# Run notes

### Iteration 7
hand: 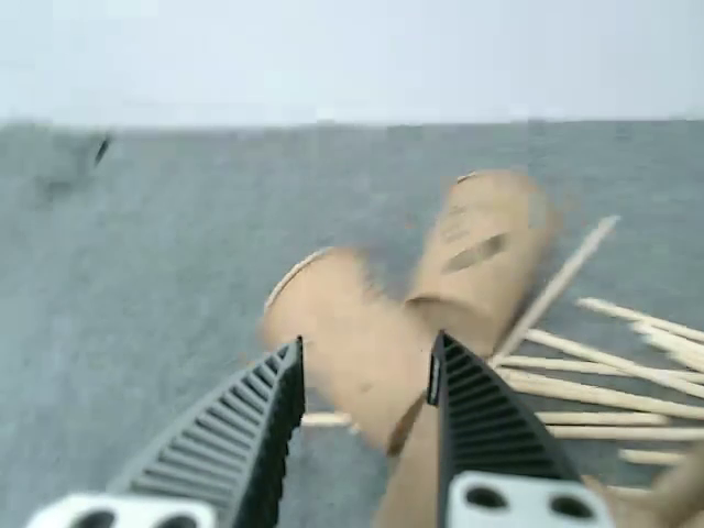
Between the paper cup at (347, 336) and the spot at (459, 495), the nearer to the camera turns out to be the spot at (459, 495).
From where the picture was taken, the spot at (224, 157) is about 453 mm away.
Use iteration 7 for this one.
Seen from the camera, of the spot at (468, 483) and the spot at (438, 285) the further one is the spot at (438, 285).

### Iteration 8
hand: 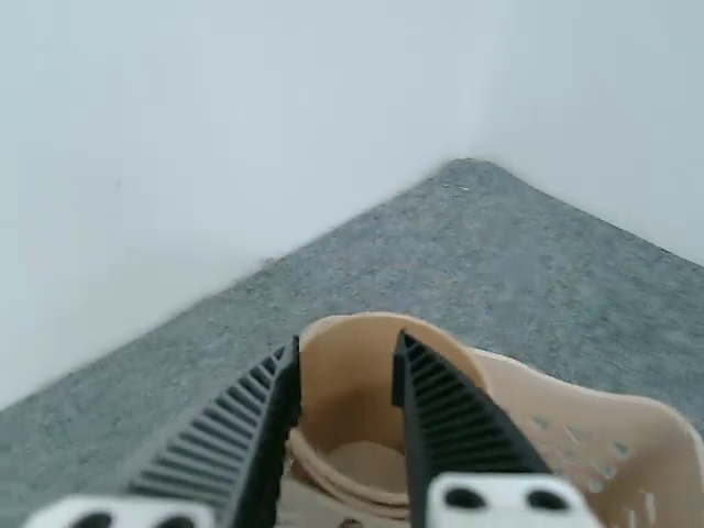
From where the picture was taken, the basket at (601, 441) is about 203 mm away.
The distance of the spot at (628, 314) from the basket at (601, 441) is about 272 mm.

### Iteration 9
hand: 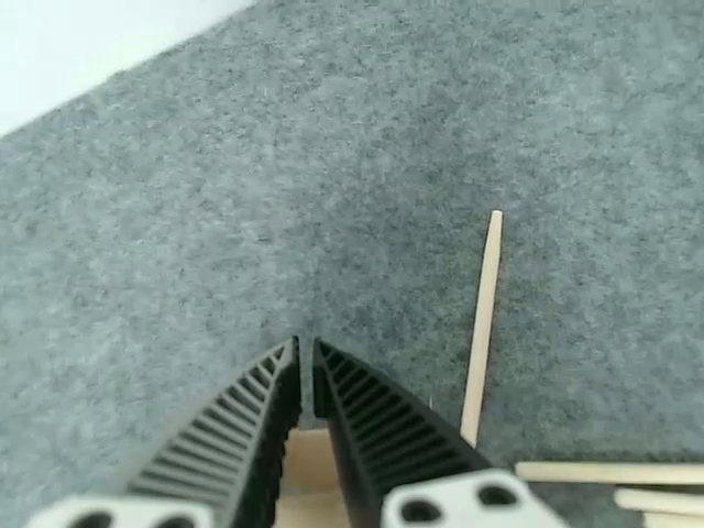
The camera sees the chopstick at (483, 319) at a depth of 179 mm.
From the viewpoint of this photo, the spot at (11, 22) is 194 mm away.

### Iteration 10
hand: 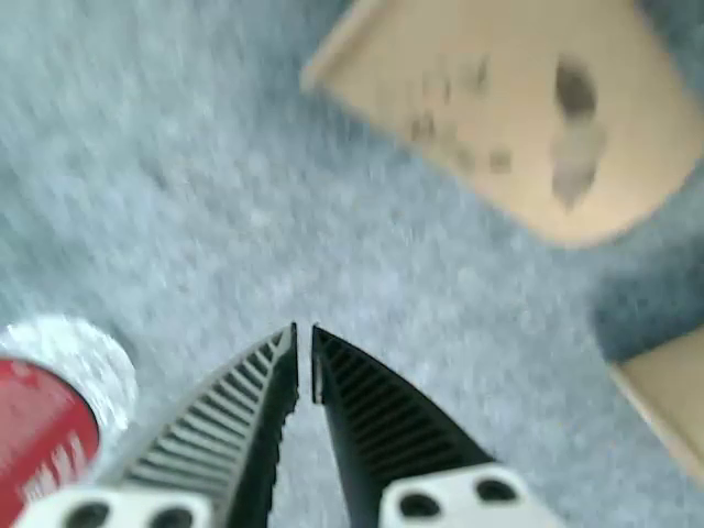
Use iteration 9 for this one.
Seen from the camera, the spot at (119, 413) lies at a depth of 192 mm.
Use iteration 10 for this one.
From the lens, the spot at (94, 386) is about 209 mm away.

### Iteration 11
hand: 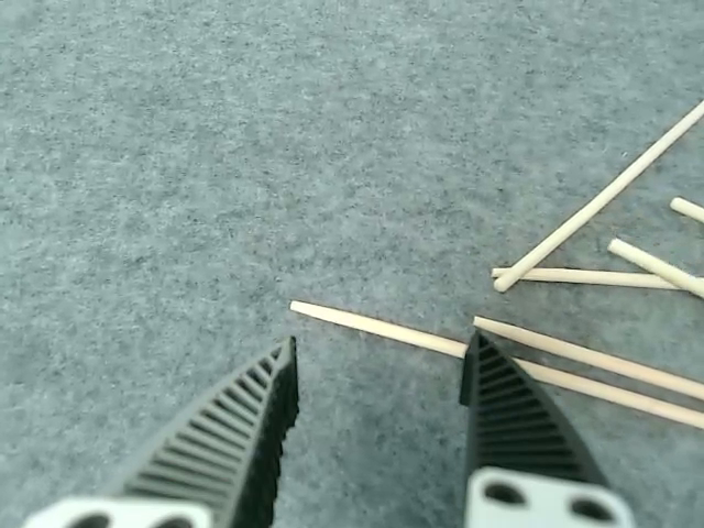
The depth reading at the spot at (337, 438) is 181 mm.
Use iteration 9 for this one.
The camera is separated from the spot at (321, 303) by 190 mm.
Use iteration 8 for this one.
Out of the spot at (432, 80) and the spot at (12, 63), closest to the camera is the spot at (12, 63).
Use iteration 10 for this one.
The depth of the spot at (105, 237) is 201 mm.
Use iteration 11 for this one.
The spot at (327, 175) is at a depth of 228 mm.
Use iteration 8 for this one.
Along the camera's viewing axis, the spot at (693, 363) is 395 mm out.
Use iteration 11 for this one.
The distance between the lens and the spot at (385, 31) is 271 mm.
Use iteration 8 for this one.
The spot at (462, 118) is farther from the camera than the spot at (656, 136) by 118 mm.
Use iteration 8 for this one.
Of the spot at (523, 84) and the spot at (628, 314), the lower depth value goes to the spot at (628, 314).
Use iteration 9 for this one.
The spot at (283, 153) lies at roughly 206 mm from the camera.
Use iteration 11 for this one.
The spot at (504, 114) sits 249 mm from the camera.
